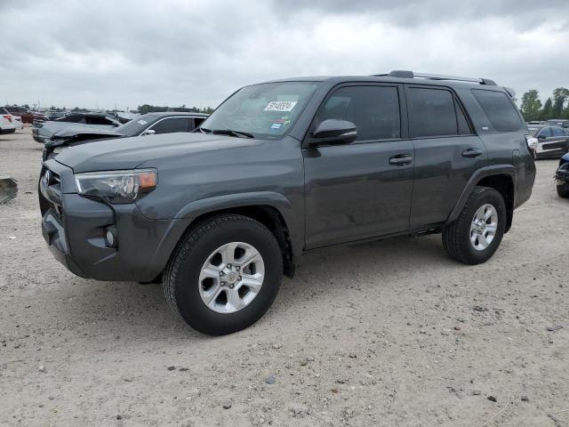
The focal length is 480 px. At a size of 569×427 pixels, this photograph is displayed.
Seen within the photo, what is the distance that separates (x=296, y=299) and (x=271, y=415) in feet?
5.40

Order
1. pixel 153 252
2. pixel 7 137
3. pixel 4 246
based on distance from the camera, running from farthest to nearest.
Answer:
pixel 7 137
pixel 4 246
pixel 153 252

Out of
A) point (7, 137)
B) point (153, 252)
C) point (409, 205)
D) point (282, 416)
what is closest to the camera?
point (282, 416)

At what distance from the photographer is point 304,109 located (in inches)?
150

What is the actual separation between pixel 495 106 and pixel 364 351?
344cm

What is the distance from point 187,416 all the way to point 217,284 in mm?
992

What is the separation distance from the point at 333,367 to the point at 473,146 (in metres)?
2.91

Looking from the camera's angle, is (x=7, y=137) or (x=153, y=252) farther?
(x=7, y=137)

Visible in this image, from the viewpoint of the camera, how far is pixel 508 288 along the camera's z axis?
179 inches

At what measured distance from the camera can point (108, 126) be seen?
16.0m

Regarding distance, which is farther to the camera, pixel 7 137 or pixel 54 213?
pixel 7 137

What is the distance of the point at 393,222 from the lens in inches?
171

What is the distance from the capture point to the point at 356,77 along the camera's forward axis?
4.18m

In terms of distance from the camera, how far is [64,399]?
2.72 m

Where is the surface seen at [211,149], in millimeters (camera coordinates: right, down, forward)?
(-513, -451, 3379)

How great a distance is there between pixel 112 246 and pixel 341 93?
2.20 m

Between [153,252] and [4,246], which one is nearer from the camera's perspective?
[153,252]

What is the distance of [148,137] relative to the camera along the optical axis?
402cm

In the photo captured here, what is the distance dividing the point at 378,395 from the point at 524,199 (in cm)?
381

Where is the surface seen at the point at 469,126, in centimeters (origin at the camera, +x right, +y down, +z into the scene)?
(191, -89, 497)

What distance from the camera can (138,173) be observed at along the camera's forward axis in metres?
3.03

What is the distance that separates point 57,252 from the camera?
324 cm

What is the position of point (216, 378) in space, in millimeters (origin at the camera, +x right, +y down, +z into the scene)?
(-416, 1009, 2955)
